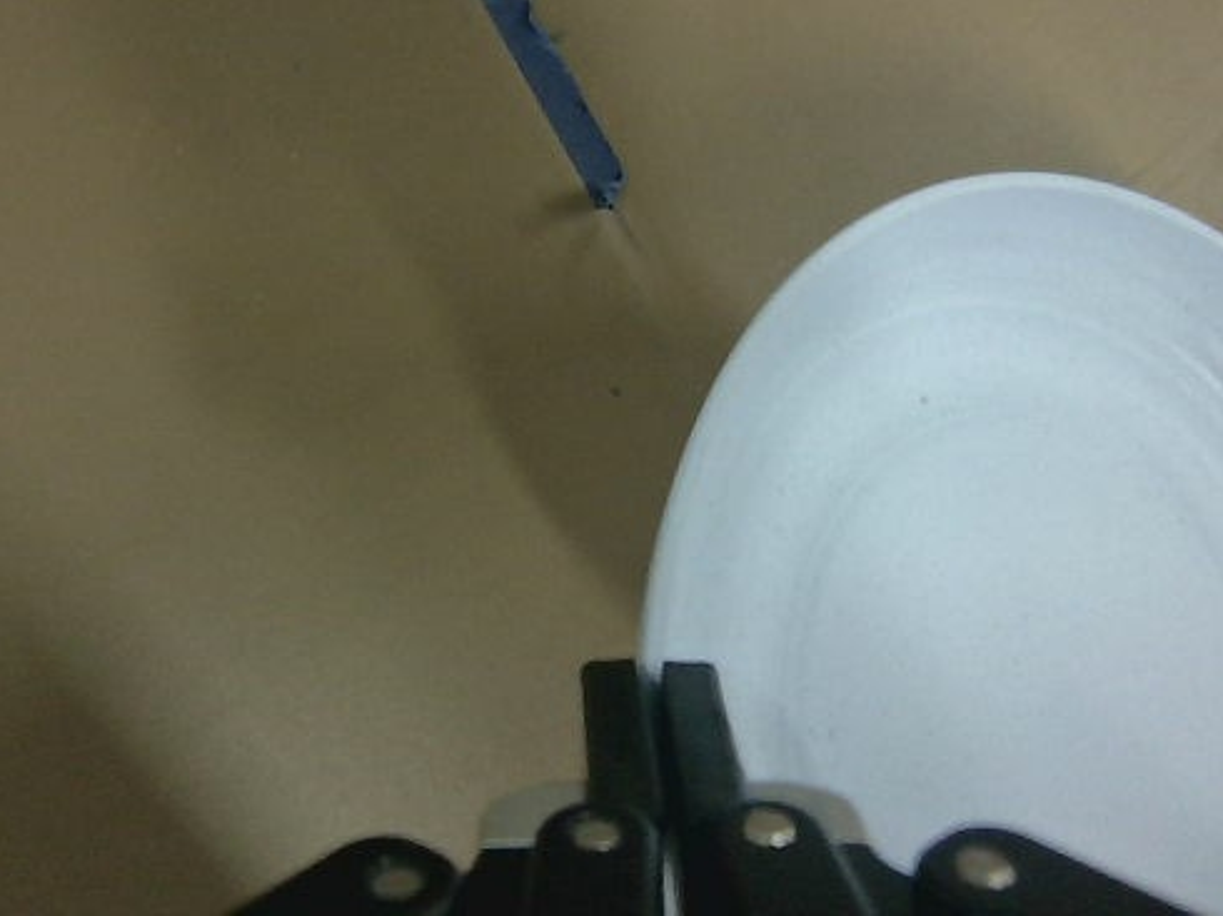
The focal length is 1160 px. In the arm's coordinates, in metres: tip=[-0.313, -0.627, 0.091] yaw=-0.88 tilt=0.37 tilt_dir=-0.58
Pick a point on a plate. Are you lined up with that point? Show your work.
Plate: at (1052, 540)
Spot straight below the gripper: (466, 589)
Offset right in the picture ≈ 0.086 m
Offset up in the picture ≈ 0.017 m
Picture right, in the arm's axes = (cos(yaw), sin(yaw)) = (cos(-0.88), sin(-0.88)) = (0.637, -0.771)
Picture up, in the arm's axes = (-sin(yaw), cos(yaw)) = (0.771, 0.637)
Move = offset right × picture right + offset up × picture up = 0.086 × (0.637, -0.771) + 0.017 × (0.771, 0.637) = (0.068, -0.055) m
Target = tip + move = (-0.313, -0.627) + (0.068, -0.055) = (-0.245, -0.682) m
Length of the move = √(0.068² + (-0.055)²) = 0.087 m
Lined up (within 0.02 m)? 0.087 ≥ 0.02, so no
